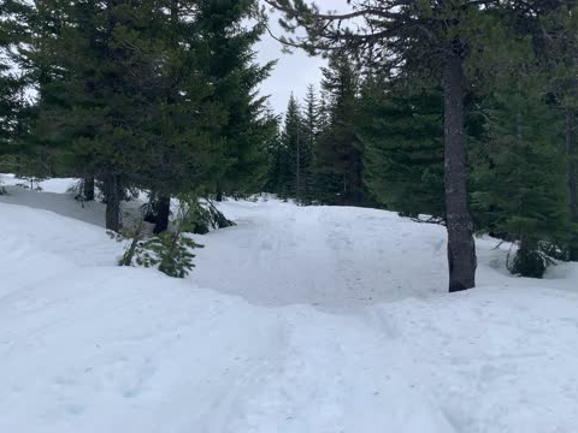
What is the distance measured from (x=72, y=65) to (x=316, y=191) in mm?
33499

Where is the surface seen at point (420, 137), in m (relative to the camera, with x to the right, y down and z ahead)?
(4.37, -2.61, 16.23)

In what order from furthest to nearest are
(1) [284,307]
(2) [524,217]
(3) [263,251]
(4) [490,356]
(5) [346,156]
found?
(5) [346,156], (3) [263,251], (2) [524,217], (1) [284,307], (4) [490,356]

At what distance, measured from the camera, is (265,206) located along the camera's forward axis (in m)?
32.7

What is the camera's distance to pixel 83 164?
14119 millimetres

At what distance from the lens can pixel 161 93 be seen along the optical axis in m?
14.6

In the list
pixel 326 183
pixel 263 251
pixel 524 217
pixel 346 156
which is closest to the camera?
pixel 524 217

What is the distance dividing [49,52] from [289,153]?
47678mm

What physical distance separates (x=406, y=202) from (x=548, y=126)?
16.1ft

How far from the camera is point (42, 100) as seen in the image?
16.0 meters

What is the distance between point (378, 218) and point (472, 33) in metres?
13.8

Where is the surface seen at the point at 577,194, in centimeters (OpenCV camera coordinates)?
(967, -75, 1637)

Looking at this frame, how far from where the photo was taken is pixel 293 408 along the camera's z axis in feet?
15.4

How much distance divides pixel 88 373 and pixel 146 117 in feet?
34.9

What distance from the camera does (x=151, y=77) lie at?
1405 cm

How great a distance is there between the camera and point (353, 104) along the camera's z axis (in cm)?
3200

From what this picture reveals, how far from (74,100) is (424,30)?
9.92m

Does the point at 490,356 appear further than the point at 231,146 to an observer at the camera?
No

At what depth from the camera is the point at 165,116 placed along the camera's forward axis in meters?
13.9

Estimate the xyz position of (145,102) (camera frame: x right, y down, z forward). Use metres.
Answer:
(-4.23, -3.35, 14.56)

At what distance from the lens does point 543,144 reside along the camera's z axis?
1254cm

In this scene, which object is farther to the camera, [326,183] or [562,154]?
[326,183]

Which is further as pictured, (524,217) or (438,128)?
(438,128)
